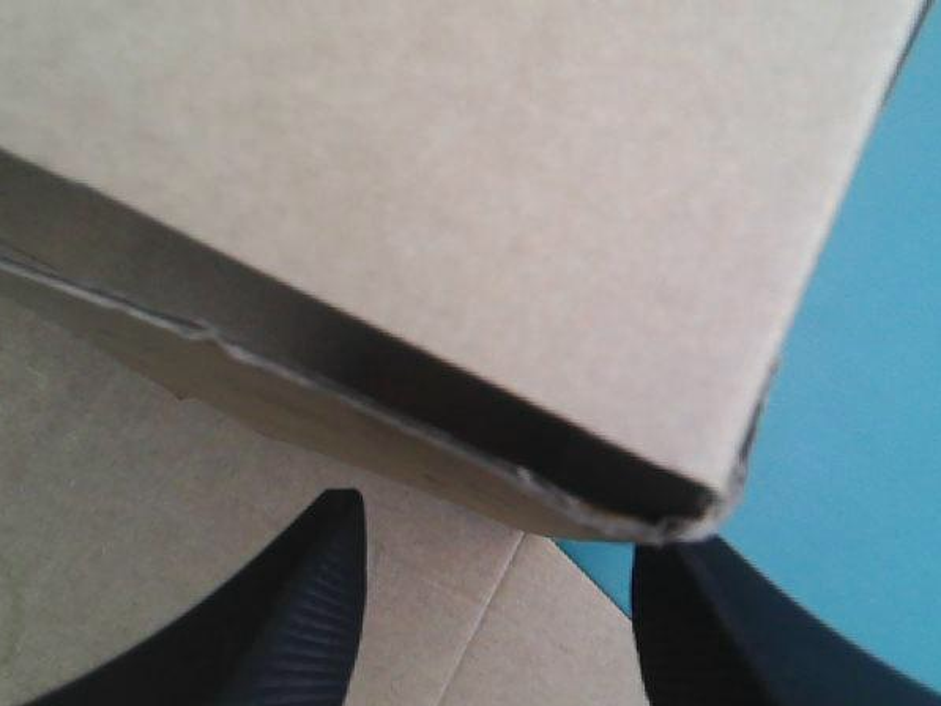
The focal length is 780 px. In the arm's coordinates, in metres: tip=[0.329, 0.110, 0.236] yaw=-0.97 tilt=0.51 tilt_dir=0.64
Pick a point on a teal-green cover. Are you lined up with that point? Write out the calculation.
Teal-green cover: at (886, 396)
Where the gripper would land: (498, 500)
Gap right in the image: about 0.135 m
Gap up in the image: about 0.040 m
Image right, in the arm's axes = (cos(yaw), sin(yaw)) = (cos(-0.97), sin(-0.97)) = (0.565, -0.825)
Image up, in the arm's axes = (-sin(yaw), cos(yaw)) = (0.825, 0.565)
Move = gap right * image right + gap up * image up = 0.135 * (0.565, -0.825) + 0.040 * (0.825, 0.565) = (0.109, -0.089) m
Target = tip + move = (0.329, 0.110) + (0.109, -0.089) = (0.438, 0.021) m
Distance to move = sqrt(0.109^2 + (-0.089)^2) = 0.141 m
Lined up (within 0.02 m)? 0.141 >= 0.02, so no
